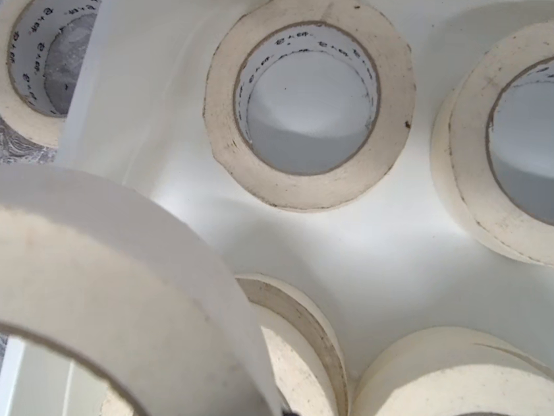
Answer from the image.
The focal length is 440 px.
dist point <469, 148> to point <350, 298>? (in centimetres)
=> 10.3
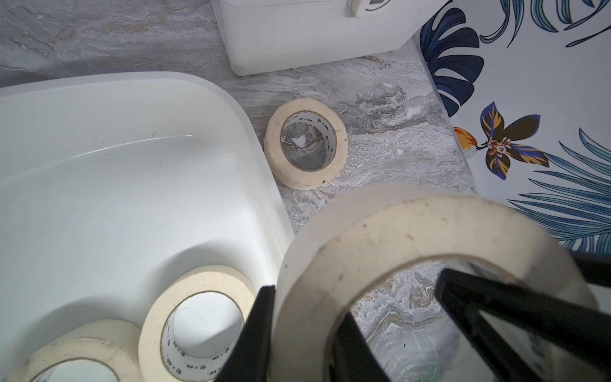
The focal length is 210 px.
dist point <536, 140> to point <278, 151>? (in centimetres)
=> 42.9
